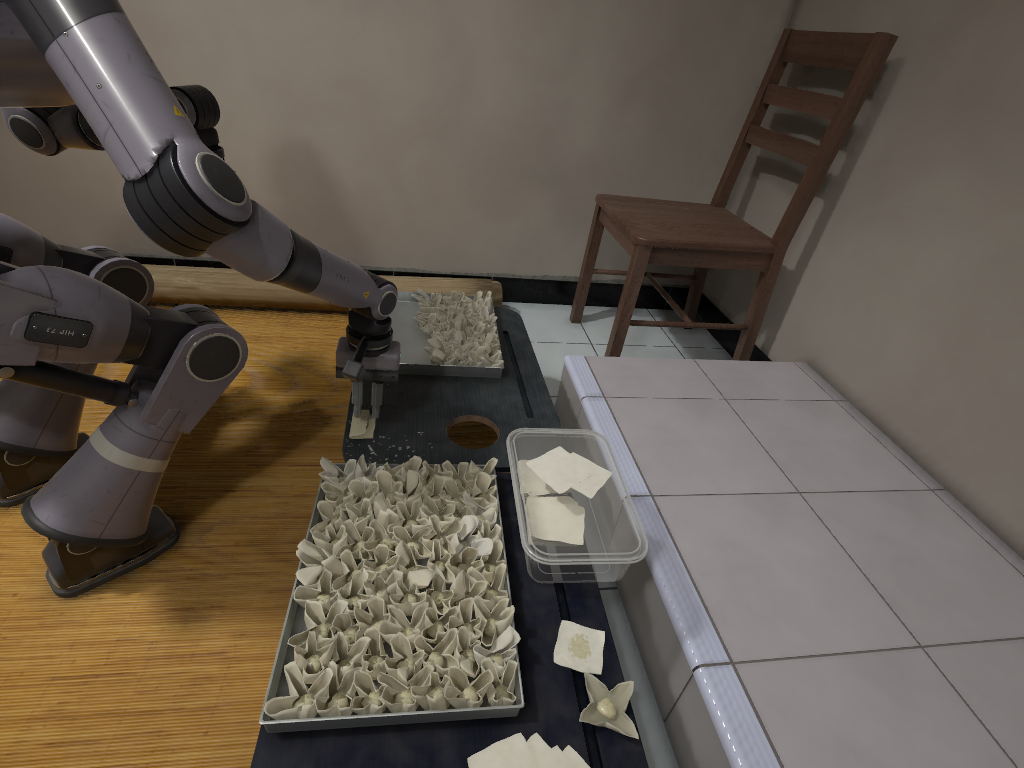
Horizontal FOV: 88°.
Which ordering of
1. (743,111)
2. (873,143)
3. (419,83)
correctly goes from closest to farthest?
(873,143)
(419,83)
(743,111)

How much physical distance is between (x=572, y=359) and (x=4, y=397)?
1144 millimetres

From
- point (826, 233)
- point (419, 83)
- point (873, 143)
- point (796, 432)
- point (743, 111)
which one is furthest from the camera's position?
point (743, 111)

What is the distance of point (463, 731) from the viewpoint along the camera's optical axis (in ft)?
1.758

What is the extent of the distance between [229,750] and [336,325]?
47.58 inches

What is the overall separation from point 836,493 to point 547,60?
4.598 ft

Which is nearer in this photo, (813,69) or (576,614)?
(576,614)

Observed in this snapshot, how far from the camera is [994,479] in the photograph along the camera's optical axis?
1015 mm

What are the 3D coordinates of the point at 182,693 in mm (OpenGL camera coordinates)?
(-480, -451, -767)

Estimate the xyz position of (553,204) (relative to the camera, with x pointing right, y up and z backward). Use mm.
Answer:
(143, 620, -1820)

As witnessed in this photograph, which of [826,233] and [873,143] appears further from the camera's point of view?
[826,233]

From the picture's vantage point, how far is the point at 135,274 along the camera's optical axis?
1.006 meters

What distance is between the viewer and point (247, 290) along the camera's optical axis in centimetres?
165.4

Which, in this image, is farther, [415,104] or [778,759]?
[415,104]

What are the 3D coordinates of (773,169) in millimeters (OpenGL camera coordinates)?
(825, 676, -1662)

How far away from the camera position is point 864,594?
856 millimetres

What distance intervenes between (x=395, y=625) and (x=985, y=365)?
46.85 inches

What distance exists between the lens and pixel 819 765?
63.7cm

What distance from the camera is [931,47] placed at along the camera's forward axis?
3.794 feet

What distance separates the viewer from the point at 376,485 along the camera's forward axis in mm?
750

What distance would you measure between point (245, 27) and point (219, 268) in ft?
2.231

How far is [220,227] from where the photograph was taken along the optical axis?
49.3cm

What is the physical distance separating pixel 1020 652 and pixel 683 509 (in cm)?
51.9
